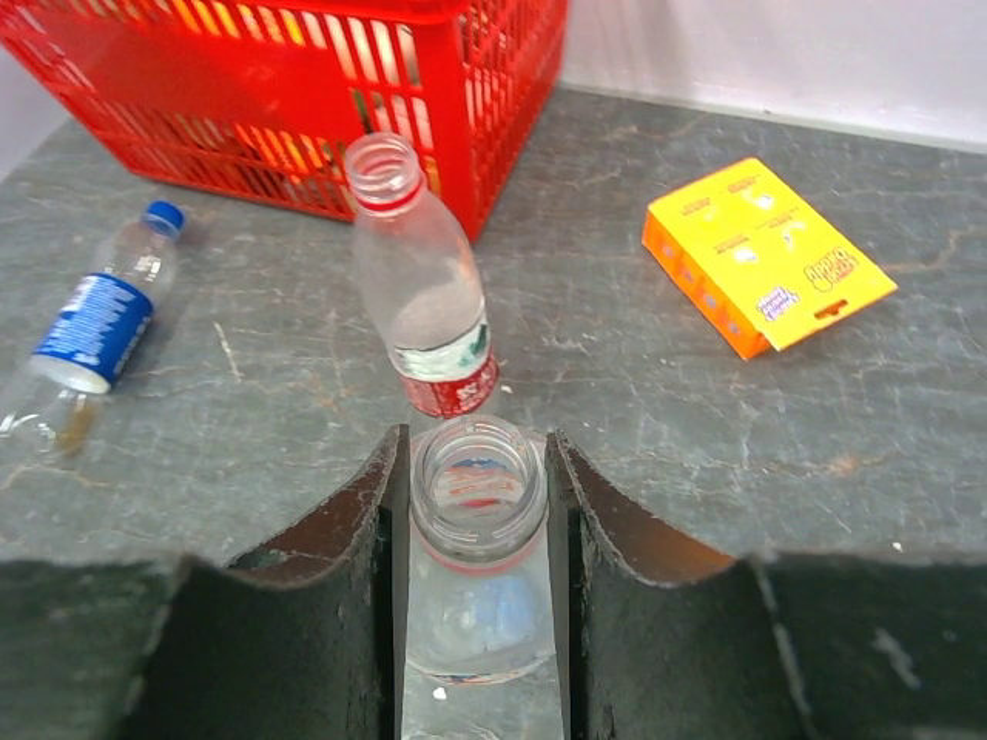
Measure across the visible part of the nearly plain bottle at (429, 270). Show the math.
Actual size: about 5.6 cm
Edge pixels: (361, 291), (472, 257)
Size in the image = sqrt((472 - 361)^2 + (291 - 257)^2) = 116 px
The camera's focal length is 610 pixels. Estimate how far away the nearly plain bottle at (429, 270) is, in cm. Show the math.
Depth = focal length * actual size / size in the image = 610 * 5.6 / 116 = 29.4 cm
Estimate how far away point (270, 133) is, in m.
0.458
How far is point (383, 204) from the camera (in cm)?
25.1
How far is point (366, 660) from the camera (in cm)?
8.1
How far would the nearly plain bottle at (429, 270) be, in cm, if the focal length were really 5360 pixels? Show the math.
Depth = focal length * actual size / size in the image = 5360 * 5.6 / 116 = 258.8 cm
